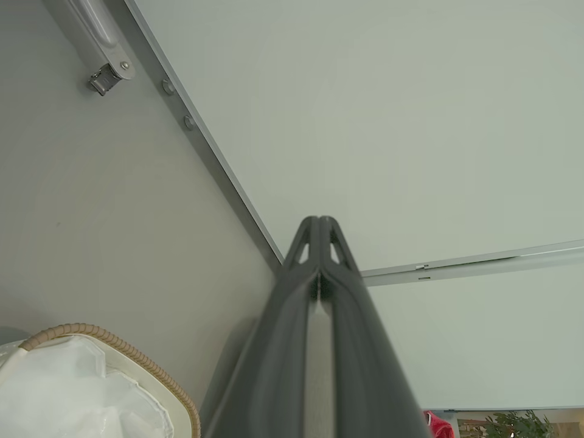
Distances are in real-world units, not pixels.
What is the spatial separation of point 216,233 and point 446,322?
2.560ft

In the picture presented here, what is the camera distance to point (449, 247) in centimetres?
76.4

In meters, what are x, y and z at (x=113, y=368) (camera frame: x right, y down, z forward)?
(-0.228, 0.192, 0.390)

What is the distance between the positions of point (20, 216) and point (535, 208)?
954 mm

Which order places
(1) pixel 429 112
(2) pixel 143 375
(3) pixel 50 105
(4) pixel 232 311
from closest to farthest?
(2) pixel 143 375 < (3) pixel 50 105 < (1) pixel 429 112 < (4) pixel 232 311

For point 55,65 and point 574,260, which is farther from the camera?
point 574,260

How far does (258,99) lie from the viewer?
2.069ft

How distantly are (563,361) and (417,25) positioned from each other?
118.0 cm

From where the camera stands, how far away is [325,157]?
681 millimetres

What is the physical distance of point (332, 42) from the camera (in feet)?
1.75

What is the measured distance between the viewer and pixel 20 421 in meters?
0.33

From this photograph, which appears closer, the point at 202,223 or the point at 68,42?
the point at 68,42

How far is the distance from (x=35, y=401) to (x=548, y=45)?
2.900 feet

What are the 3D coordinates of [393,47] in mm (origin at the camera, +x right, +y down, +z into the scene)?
(184, -310, 513)

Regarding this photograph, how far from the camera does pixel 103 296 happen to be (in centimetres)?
50.1

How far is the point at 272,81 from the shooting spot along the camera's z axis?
602mm

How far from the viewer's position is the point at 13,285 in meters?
0.40

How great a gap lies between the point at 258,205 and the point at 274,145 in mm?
191

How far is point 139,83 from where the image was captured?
0.64 metres

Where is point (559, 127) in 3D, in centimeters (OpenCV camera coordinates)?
(50.8, -17.4, 51.6)

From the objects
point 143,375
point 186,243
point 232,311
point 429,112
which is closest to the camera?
point 143,375

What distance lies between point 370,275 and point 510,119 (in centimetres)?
53.6

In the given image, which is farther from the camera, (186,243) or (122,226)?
(186,243)
